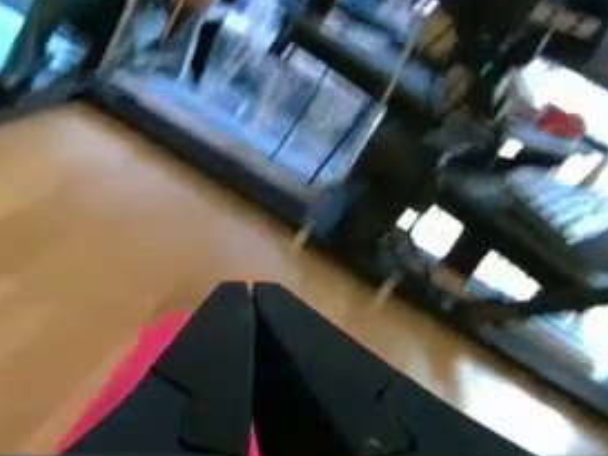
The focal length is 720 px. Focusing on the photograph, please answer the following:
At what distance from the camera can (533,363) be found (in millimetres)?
844

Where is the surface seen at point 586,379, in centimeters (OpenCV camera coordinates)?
(30.9, 16.8, 87.4)

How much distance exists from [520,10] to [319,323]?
588 millimetres

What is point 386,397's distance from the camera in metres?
0.07

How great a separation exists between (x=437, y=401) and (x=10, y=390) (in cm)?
38.7

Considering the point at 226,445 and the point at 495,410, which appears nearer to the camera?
the point at 226,445

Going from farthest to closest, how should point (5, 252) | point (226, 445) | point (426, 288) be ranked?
point (426, 288)
point (5, 252)
point (226, 445)

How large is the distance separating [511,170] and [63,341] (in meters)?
0.96

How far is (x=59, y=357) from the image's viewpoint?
45.2 cm

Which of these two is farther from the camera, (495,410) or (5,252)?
(495,410)

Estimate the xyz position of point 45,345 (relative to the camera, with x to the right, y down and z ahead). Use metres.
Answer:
(-0.169, 0.078, 0.453)

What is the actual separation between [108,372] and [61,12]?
219.1 centimetres

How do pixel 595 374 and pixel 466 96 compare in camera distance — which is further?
pixel 595 374

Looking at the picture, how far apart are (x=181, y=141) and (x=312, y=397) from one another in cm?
80.9

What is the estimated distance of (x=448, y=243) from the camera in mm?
1132

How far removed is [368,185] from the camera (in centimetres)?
82.6

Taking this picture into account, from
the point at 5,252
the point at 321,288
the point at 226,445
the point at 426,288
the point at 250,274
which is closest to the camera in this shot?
the point at 226,445

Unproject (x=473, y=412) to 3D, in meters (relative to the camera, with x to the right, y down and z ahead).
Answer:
(0.149, 0.168, 0.698)

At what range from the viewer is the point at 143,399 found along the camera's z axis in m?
0.07

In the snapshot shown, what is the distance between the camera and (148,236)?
64.4cm

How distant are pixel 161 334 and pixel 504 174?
841 mm

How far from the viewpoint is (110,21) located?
2.30 m

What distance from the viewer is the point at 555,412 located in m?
0.79
